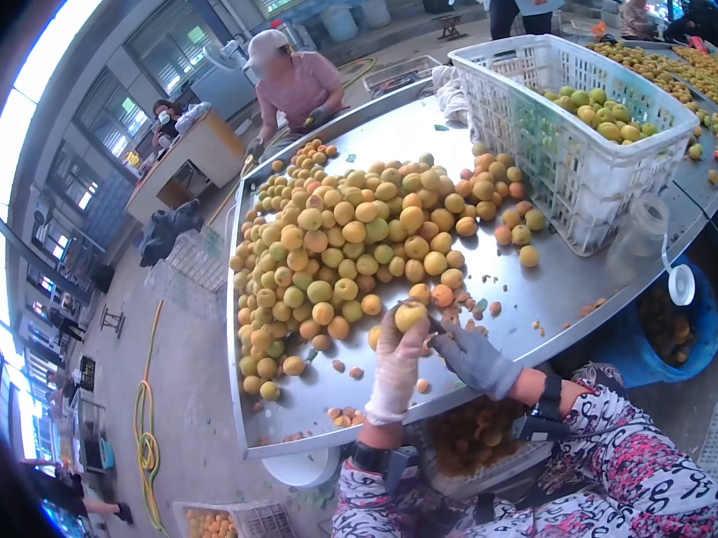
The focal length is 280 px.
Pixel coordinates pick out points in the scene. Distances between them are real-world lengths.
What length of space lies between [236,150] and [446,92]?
1687 millimetres

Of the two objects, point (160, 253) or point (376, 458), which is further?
point (160, 253)

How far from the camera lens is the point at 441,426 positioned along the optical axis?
2.048ft

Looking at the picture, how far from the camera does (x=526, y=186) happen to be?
0.506 m

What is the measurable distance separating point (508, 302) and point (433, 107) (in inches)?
28.62

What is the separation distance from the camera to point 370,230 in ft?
1.782

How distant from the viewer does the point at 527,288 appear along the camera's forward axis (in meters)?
0.439

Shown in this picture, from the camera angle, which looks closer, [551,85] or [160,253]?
[551,85]

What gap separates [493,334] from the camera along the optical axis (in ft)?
1.403

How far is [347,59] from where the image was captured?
8.080 ft

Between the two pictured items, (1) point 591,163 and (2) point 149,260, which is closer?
(1) point 591,163

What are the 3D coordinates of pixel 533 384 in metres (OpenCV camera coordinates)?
(0.199, 0.136, 0.252)

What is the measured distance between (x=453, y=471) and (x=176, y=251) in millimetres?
1455

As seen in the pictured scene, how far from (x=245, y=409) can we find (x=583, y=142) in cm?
83.1

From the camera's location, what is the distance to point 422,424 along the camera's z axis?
1.942 ft

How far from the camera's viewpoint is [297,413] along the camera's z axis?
0.514 m

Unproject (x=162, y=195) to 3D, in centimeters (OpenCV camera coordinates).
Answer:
(-179.8, -65.3, 194.8)

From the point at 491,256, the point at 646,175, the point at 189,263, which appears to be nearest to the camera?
the point at 646,175

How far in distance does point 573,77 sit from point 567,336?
0.665 meters

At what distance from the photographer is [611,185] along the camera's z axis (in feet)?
0.838

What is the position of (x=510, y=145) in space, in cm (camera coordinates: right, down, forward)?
(32.6, -27.6, 49.3)

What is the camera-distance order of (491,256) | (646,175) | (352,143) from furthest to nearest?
(352,143), (491,256), (646,175)

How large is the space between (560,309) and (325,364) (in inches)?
18.91
